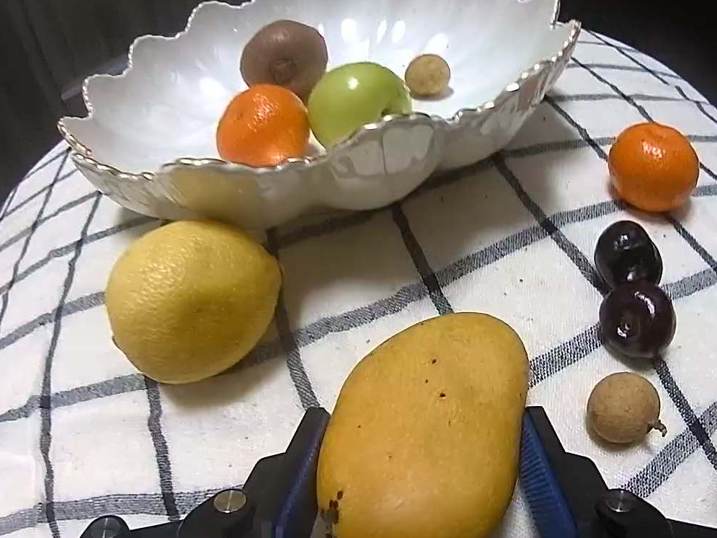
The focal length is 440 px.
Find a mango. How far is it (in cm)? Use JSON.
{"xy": [422, 437], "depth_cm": 9.3}
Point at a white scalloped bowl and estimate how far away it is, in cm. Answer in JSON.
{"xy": [146, 138], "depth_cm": 21.5}
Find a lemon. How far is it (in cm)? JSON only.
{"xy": [190, 297], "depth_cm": 11.7}
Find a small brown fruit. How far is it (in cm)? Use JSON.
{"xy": [622, 404], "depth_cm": 11.8}
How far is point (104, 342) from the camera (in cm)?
15.9
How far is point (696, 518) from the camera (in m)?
0.109
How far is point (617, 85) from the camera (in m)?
0.274
